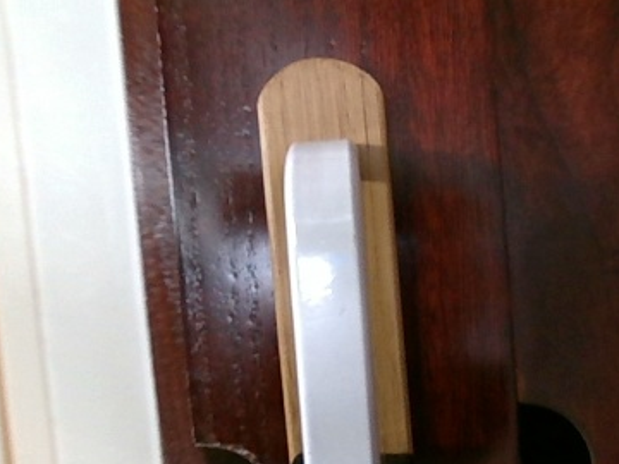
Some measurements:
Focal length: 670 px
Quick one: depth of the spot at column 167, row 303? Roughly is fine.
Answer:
18 centimetres
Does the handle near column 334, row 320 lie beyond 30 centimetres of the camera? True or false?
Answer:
False
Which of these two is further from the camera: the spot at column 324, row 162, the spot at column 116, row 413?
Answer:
The spot at column 116, row 413
